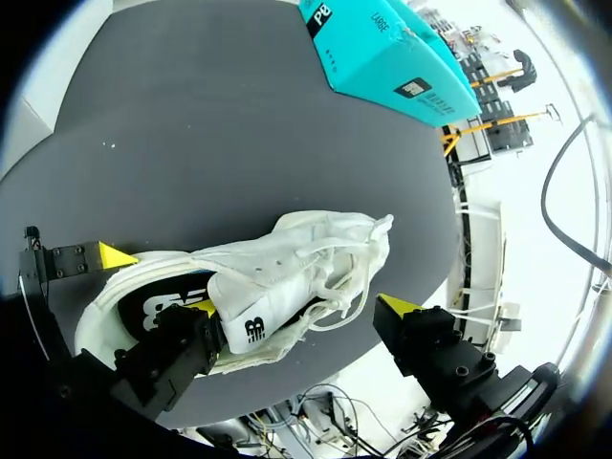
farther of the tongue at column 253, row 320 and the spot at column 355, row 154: spot at column 355, row 154
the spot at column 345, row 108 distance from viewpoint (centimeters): 27
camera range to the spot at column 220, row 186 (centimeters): 18
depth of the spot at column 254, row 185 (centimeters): 20
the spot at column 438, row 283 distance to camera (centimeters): 39
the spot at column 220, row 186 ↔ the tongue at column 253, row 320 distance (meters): 0.14
